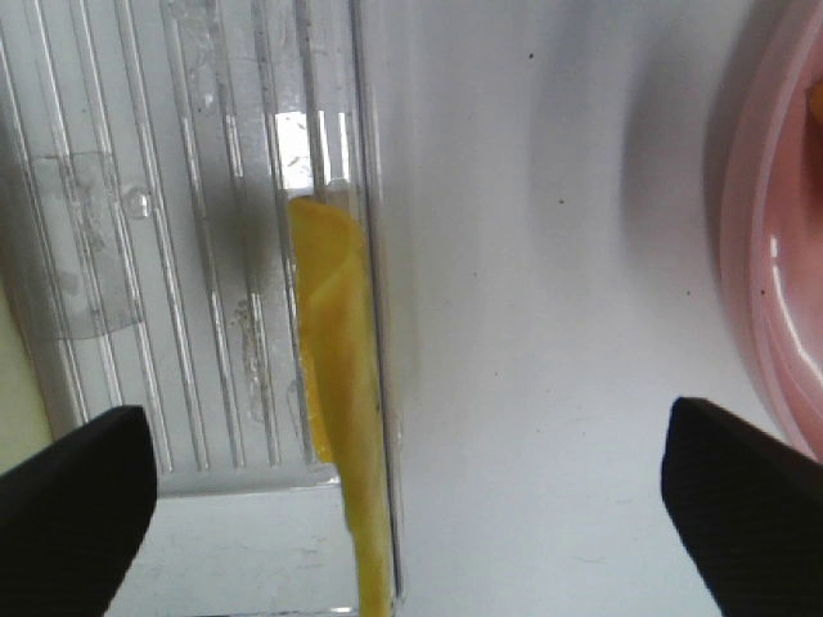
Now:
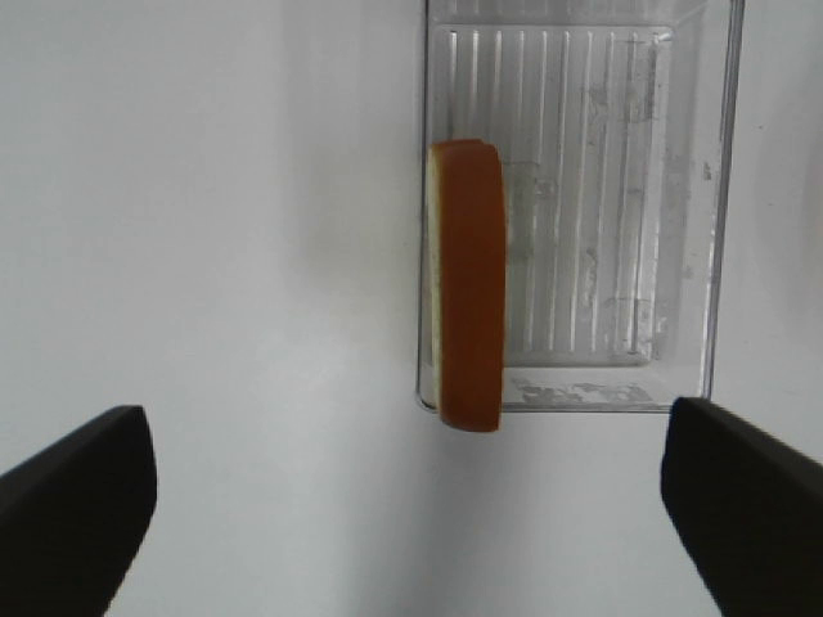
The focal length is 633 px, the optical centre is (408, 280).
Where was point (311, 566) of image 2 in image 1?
out of view
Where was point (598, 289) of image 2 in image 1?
[268, 366]
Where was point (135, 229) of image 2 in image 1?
out of view
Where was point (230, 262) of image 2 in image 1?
out of view
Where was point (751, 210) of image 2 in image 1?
[525, 208]
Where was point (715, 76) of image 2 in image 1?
out of view
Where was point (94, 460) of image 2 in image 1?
on the gripper
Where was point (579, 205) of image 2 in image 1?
[205, 224]
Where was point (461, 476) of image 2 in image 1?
out of view
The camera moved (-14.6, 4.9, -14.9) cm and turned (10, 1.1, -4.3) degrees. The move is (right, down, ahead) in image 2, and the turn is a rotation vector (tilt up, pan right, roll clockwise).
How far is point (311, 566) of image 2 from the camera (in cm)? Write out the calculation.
In image 1: out of view, so can't triangulate
Depth ≈ 34.2 cm
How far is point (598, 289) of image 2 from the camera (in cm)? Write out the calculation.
In image 1: (268, 366)
Lens distortion: small
Without the rotation = (268, 366) rotated by (-10, -1.1, 4.3) degrees = (239, 471)
Shift in x = 239 - 598 = -359 px
Pixels from centre = 239 - 408 = -169 px
Depth = (focal length * move right - pixels from centre * move ahead) / shift = (633 * (-14.6) - (-169) * (-14.9)) / (-359) = (-9241.8 - 2518.1) / (-359) = -11759.9 / (-359) = 32.8 cm
